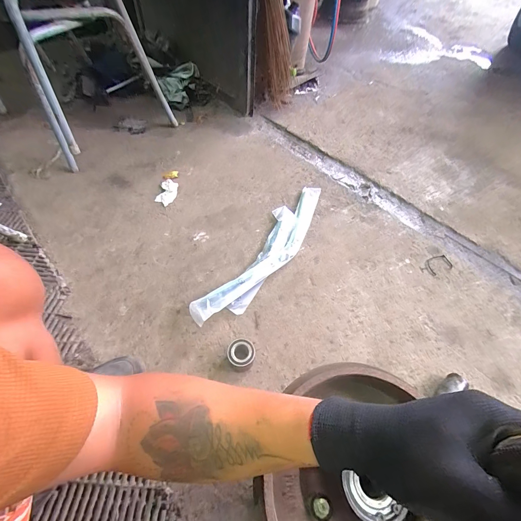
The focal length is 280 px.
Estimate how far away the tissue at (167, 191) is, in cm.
88.2
